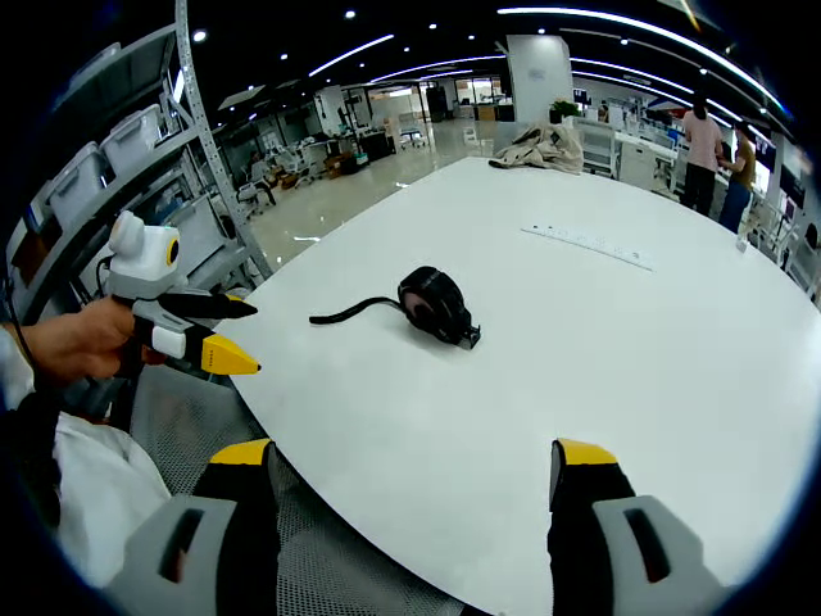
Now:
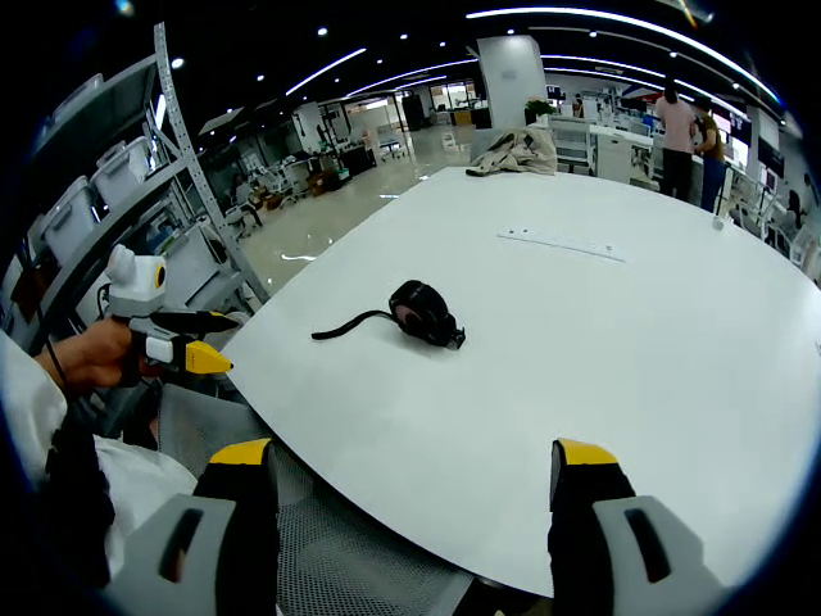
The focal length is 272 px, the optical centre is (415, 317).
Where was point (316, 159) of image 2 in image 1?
[335, 142]
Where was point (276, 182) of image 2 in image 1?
[293, 162]
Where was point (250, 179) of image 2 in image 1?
[267, 157]
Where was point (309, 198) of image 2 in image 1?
[325, 180]
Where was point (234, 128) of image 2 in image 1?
[254, 106]
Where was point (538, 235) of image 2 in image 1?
[562, 233]
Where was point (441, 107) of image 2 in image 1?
[466, 100]
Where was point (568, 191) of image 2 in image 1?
[594, 193]
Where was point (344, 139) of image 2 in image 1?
[365, 124]
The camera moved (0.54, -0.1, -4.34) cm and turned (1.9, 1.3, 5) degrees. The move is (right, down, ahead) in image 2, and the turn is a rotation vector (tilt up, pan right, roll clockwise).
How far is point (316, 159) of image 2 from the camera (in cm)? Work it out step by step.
Same point in image 1: (335, 142)
Lens distortion: too large to triangulate
Depth by eye ≈ 417.7 cm
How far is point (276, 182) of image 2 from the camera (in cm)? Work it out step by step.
Same point in image 1: (293, 162)
Lens distortion: too large to triangulate
Depth by eye ≈ 424.0 cm
